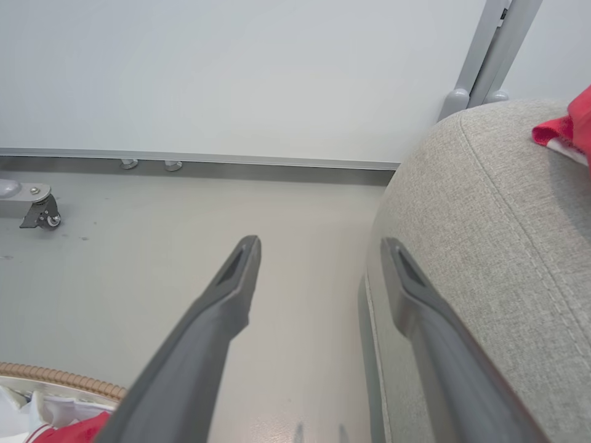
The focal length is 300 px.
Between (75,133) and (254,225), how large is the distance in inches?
15.39

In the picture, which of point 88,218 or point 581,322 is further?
point 88,218

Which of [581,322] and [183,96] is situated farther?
[183,96]

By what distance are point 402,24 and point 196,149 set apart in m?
0.42

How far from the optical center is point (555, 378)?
0.406 feet

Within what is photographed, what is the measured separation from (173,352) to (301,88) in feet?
1.67

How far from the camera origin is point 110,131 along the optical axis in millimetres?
584

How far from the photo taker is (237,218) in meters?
0.61

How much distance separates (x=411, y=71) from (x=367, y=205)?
264 mm

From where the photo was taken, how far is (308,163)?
2.027 feet

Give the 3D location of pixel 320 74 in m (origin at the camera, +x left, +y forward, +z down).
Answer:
(-0.041, 0.487, -0.239)

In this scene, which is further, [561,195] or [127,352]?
[127,352]

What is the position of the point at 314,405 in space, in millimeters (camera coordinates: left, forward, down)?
(-25, 389, 239)

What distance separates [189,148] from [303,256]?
12.30 inches

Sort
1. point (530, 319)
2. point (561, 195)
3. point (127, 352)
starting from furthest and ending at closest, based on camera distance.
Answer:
point (127, 352) > point (561, 195) > point (530, 319)

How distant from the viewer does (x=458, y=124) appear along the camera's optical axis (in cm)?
25.3

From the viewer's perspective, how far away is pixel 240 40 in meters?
0.46

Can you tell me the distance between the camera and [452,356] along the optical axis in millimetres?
62

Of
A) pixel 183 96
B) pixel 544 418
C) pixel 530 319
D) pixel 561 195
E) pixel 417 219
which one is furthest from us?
pixel 183 96

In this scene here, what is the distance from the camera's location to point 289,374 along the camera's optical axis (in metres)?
0.41

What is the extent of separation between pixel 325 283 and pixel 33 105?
0.62 meters

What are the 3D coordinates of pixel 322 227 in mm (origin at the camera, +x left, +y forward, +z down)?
(-53, 589, 13)

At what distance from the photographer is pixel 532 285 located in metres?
0.15
